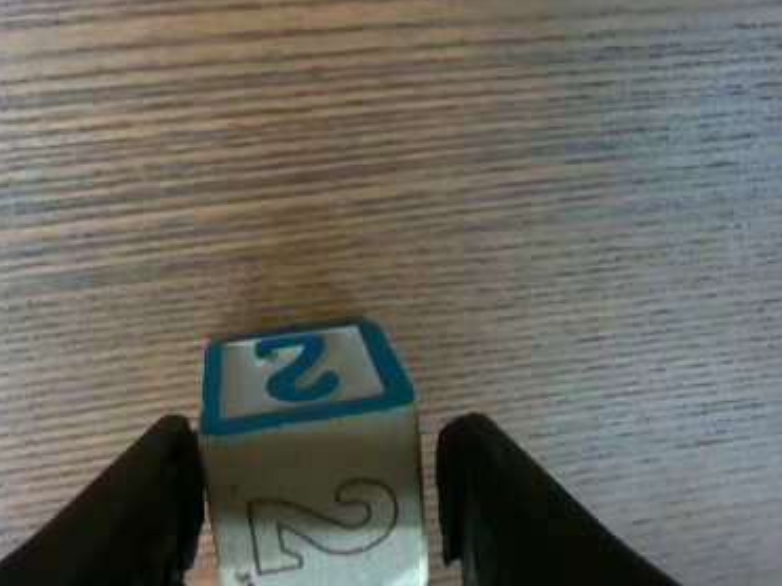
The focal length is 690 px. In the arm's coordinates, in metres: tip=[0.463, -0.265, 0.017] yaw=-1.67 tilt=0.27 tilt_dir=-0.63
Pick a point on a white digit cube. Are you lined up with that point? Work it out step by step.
White digit cube: at (308, 431)
Going straight down, the gripper lands at: (325, 450)
Gap right in the picture: about -0.004 m
Gap up in the picture: about 0.007 m
Picture right, in the arm's axes = (cos(yaw), sin(yaw)) = (cos(-1.67), sin(-1.67)) = (-0.099, -0.995)
Picture up, in the arm's axes = (-sin(yaw), cos(yaw)) = (0.995, -0.099)
Move = gap right * picture right + gap up * picture up = -0.004 * (-0.099, -0.995) + 0.007 * (0.995, -0.099) = (0.007, 0.003) m
Target = tip + move = (0.463, -0.265) + (0.007, 0.003) = (0.470, -0.262) m
Distance to move = sqrt(0.007^2 + 0.003^2) = 0.008 m
Lined up (within 0.02 m)? 0.008 < 0.02, so yes
